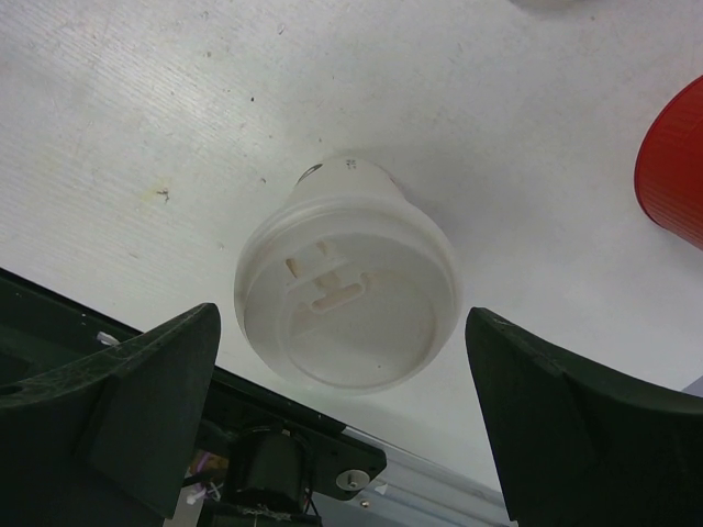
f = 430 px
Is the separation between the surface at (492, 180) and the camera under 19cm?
no
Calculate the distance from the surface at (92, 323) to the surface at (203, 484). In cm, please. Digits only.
18.9
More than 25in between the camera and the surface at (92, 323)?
no
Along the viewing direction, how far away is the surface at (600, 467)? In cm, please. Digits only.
7.1
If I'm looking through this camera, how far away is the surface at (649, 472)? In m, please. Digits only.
0.060
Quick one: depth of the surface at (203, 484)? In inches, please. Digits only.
15.4
